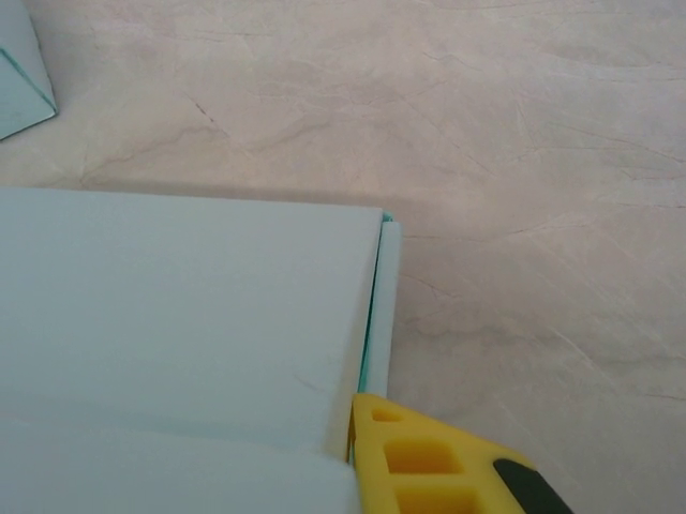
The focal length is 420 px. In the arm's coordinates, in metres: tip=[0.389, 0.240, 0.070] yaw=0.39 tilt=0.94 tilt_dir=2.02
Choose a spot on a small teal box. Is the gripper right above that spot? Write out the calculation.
Small teal box: pixel (27, 101)
Going straight down, the gripper lands at: (358, 437)
Gap right in the image ≈ -0.162 m
Gap up in the image ≈ 0.158 m
Image right, in the arm's axes = (cos(yaw), sin(yaw)) = (cos(0.39), sin(0.39)) = (0.925, 0.380)
Image up, in the arm's axes = (-sin(yaw), cos(yaw)) = (-0.380, 0.925)
Move = gap right · image right + gap up · image up = -0.162 · (0.925, 0.380) + 0.158 · (-0.380, 0.925) = (-0.210, 0.085) m
Goal = tip + move = (0.389, 0.240) + (-0.210, 0.085) = (0.179, 0.325) m
Length of the move = √((-0.210)² + 0.085²) = 0.227 m
Lined up (within 0.02 m)? 0.227 ≥ 0.02, so no
